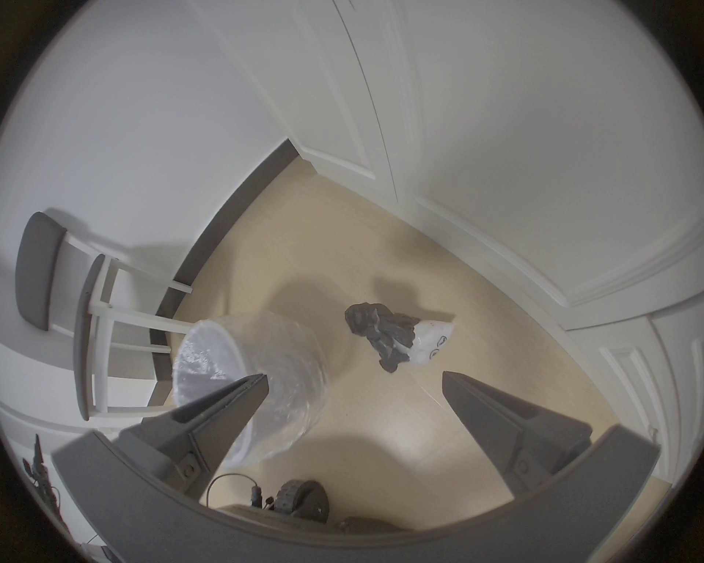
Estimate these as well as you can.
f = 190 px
Q1. Please tell me the depth of pixel 325,158 as seen from the camera. Answer in millimetres.
A1. Approx. 439 millimetres

Q2. How much more distant from the viewpoint is pixel 253,154 than pixel 247,122? Answer in millimetres.
A2. Approx. 103 millimetres

Q3. camera to pixel 331,224 distance pls
Answer in millimetres.
A3. Approx. 537 millimetres

Q4. What's the depth to pixel 363,425? Answer in millimetres.
A4. Approx. 350 millimetres

Q5. For this image, determine the depth of pixel 352,316. Answer in millimetres.
A5. Approx. 274 millimetres

Q6. Let me know the depth of pixel 234,127. Answer in millimetres.
A6. Approx. 475 millimetres

